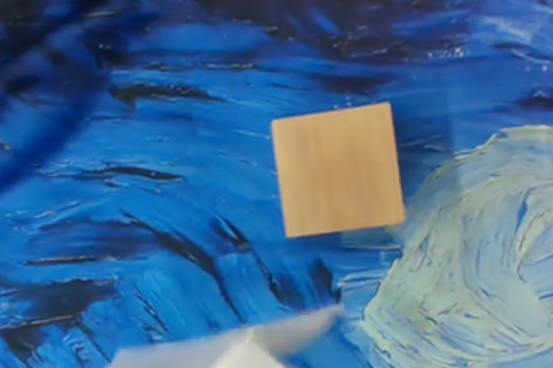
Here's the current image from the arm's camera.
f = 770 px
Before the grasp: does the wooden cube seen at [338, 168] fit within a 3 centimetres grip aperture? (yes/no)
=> No
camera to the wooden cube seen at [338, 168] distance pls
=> Its depth is about 38.2 centimetres.
